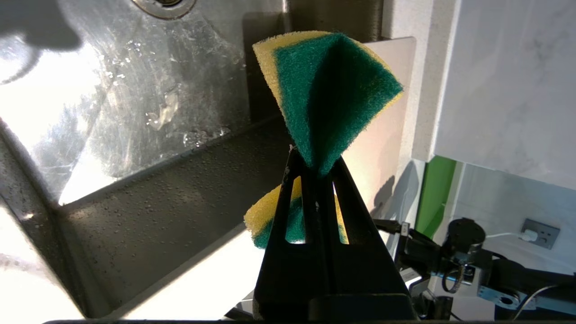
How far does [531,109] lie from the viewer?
497mm

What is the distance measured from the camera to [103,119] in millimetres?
375

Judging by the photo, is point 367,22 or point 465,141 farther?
point 465,141

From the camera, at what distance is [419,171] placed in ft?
2.417

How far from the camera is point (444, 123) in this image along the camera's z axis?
0.594m

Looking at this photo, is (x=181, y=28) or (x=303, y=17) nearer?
(x=181, y=28)

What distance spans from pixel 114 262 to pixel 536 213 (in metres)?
1.124

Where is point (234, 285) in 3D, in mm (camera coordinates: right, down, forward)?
(-66, 144, 351)

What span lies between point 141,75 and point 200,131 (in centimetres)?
12.2

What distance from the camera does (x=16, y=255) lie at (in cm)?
18.6

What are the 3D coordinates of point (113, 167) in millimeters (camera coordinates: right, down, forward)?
(-240, 3, 399)

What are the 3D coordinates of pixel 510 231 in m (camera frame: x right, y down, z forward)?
(0.740, 0.224, 0.974)

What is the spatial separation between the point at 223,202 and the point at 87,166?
0.596 ft

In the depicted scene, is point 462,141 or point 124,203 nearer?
point 124,203

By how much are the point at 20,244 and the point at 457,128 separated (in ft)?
2.158

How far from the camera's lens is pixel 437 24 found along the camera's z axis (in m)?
0.511

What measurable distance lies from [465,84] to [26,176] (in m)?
0.688

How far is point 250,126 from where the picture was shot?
55.3cm

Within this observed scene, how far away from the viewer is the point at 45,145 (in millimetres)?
340

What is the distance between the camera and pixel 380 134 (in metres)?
0.480

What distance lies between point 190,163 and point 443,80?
484mm
